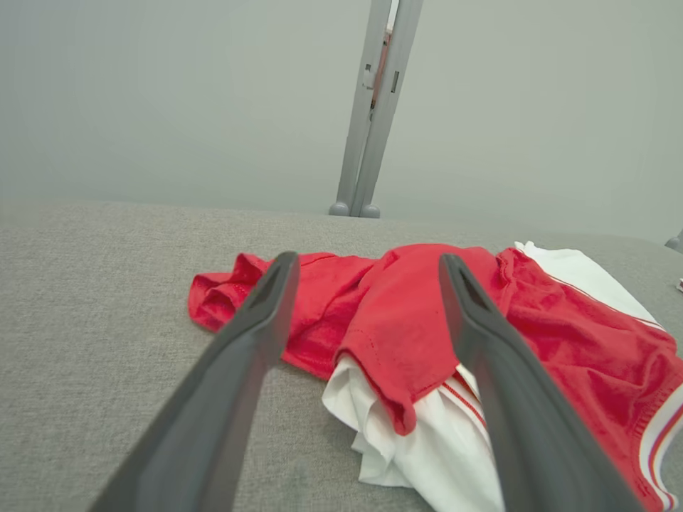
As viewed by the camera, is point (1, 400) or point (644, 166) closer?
point (1, 400)

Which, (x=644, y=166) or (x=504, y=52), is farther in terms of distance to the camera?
(x=644, y=166)

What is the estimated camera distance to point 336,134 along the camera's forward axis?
2.047 ft

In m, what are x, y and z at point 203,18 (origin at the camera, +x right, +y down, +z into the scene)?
(-0.200, -0.347, 0.493)

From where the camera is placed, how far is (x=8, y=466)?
0.501 ft

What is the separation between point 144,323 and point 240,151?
1.495 feet

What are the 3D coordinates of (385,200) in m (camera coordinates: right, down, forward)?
(0.093, -0.119, 0.724)

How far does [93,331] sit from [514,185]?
0.788 meters

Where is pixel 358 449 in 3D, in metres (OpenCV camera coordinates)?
(0.009, 0.101, 0.183)

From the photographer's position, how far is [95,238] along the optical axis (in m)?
0.290

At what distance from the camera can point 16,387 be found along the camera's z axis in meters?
0.180

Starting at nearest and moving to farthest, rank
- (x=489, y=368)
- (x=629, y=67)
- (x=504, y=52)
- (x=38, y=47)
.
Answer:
1. (x=489, y=368)
2. (x=38, y=47)
3. (x=504, y=52)
4. (x=629, y=67)

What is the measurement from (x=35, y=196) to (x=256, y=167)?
38.2 centimetres

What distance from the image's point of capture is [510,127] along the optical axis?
669 mm

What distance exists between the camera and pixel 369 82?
0.582 m

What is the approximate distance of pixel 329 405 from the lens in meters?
0.171

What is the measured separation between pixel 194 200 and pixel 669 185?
3.738ft

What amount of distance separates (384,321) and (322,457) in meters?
0.076

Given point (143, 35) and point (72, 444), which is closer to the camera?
point (72, 444)

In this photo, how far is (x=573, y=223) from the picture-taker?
0.850m

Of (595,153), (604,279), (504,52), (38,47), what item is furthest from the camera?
(595,153)

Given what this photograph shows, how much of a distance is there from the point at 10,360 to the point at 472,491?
0.822 ft

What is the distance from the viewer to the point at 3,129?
0.536m
